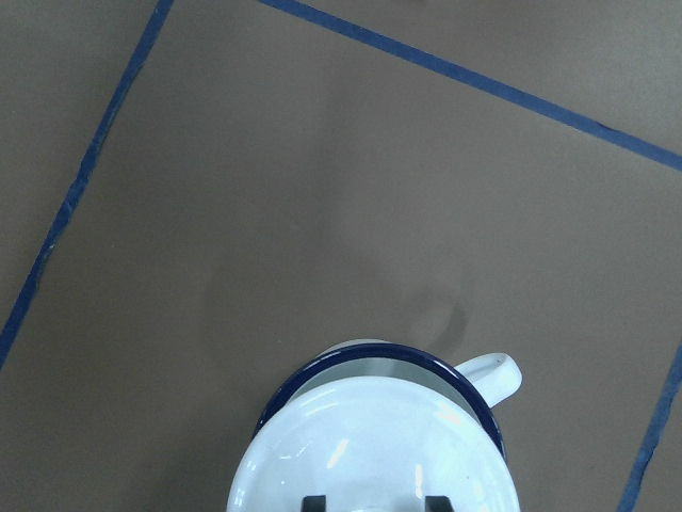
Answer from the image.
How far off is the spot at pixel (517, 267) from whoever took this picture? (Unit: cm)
31.1
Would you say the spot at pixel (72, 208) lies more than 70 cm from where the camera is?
Nope
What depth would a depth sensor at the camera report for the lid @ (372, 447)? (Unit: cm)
16.3
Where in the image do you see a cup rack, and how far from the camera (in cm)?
No cup rack visible
